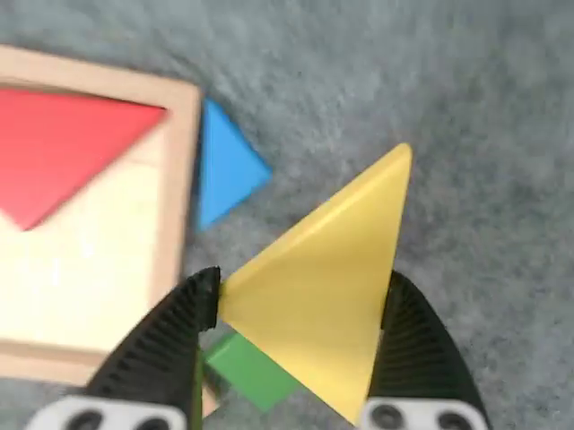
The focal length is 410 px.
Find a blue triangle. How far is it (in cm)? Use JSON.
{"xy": [226, 169], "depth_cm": 14.6}
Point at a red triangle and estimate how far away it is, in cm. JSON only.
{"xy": [63, 144], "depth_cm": 14.0}
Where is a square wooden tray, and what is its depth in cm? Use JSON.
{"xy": [181, 179], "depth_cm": 14.7}
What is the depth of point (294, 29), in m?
0.147
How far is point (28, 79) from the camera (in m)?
0.136
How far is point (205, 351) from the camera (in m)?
0.170
